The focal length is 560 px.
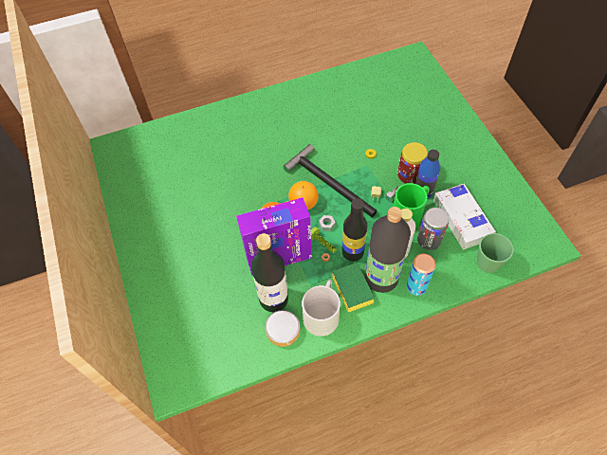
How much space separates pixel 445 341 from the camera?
6.927ft

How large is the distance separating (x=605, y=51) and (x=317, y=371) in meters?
1.63

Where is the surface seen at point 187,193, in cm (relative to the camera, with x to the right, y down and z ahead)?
(-33.7, -9.8, 162.4)

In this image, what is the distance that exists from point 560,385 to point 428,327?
1.640 feet

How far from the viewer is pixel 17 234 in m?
2.07

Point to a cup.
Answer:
[494, 251]

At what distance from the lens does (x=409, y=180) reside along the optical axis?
1.60 metres

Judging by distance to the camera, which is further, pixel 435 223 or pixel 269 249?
pixel 435 223

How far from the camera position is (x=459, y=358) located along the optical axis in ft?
6.81

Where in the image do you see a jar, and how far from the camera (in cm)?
[411,162], 153.4 cm

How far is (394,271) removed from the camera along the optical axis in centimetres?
134.7

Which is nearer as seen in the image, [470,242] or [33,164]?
[33,164]

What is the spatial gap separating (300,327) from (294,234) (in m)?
0.23

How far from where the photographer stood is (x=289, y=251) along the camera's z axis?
1.43m

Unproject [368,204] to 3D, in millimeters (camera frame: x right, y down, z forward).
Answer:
(181, -65, 1557)

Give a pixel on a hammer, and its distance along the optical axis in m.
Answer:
(324, 176), 1.609 m

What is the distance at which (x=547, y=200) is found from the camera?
2.43m

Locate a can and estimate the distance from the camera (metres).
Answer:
(283, 328), 1.363 metres

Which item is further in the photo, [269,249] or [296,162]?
[296,162]

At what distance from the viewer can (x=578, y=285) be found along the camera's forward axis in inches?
87.24

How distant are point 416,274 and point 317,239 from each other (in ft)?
0.97
